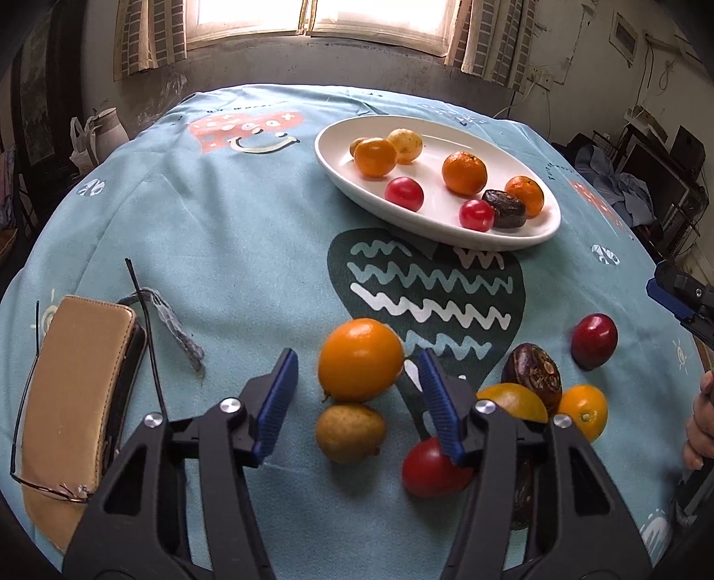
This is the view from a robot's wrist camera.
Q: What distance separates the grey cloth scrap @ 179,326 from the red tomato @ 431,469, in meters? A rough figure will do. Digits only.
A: 0.14
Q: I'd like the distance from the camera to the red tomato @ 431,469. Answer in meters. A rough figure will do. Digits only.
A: 0.08
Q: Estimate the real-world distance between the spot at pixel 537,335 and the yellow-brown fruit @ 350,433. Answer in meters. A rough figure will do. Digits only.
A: 0.14
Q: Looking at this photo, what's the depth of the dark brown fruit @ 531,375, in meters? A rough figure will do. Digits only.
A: 0.11
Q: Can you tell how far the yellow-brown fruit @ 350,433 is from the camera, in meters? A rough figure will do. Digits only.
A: 0.09
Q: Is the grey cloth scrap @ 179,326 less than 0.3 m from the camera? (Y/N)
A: Y
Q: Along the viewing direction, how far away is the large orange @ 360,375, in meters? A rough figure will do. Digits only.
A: 0.10
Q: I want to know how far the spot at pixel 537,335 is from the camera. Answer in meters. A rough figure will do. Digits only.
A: 0.16
